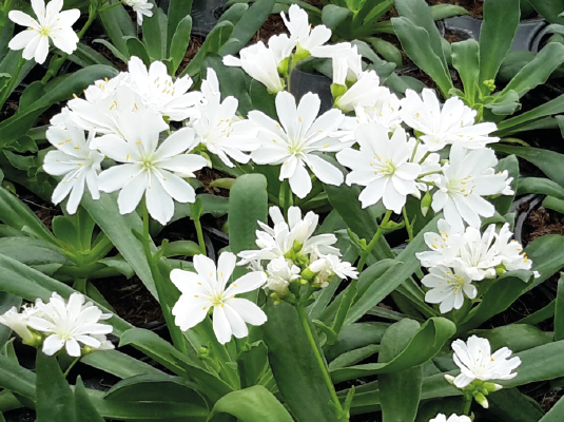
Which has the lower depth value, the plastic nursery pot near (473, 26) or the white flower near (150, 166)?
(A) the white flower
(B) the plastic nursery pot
A
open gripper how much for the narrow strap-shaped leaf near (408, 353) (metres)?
0.018 m
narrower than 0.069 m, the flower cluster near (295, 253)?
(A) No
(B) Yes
B
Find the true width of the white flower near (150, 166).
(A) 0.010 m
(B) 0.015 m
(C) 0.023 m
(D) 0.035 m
D
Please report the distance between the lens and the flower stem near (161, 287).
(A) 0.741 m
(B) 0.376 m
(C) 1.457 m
B
